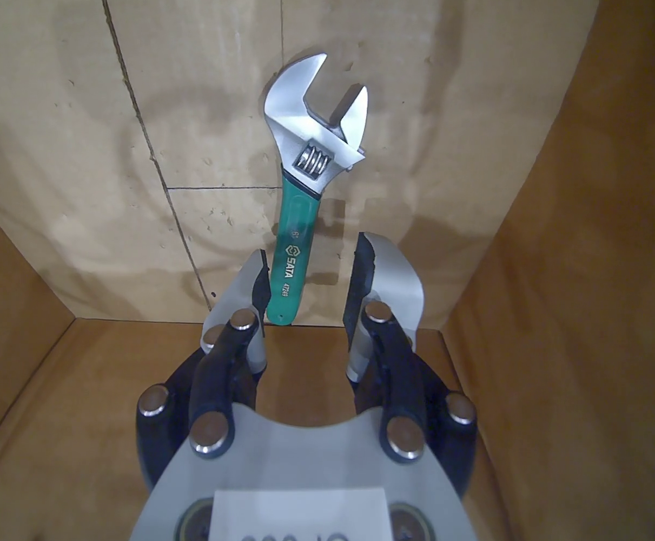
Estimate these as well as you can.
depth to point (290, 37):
8.5cm.
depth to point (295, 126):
10.0cm.
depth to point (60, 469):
12.6cm.
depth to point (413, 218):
13.6cm.
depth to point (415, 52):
8.8cm.
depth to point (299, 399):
16.5cm.
